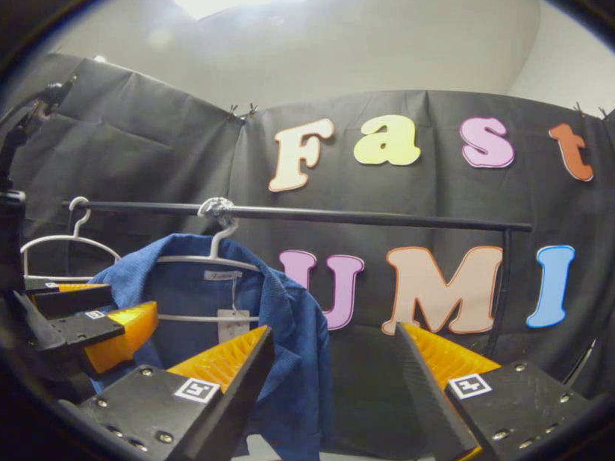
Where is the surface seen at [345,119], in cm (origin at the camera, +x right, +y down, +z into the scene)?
(14.7, -52.6, 87.7)

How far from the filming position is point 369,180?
29.92 inches

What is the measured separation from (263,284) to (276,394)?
9.00 inches

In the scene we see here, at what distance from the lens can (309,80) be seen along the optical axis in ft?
3.782

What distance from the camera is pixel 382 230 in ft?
2.278

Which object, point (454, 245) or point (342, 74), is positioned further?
point (342, 74)

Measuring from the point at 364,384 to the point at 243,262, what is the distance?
2.127 ft

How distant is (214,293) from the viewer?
0.322 metres

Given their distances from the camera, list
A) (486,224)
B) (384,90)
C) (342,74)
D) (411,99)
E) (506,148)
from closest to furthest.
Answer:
(486,224) → (506,148) → (411,99) → (384,90) → (342,74)

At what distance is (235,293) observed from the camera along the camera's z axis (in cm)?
34.1

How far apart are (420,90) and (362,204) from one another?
0.647m

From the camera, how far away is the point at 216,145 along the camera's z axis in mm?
1032

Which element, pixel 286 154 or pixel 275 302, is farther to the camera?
pixel 286 154

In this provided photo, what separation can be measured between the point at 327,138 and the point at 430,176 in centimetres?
44.9

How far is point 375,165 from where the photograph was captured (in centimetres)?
76.3

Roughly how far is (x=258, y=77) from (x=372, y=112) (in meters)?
0.915

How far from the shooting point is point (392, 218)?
0.306 m

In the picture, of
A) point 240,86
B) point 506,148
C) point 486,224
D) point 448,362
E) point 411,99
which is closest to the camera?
point 448,362

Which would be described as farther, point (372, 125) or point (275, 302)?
point (372, 125)

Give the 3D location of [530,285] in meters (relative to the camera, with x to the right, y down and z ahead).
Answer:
(0.642, 0.188, 0.438)

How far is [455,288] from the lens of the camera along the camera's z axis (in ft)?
1.820

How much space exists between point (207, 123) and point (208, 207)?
0.954 meters

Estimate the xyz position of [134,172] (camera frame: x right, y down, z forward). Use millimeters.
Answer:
(-674, -246, 703)
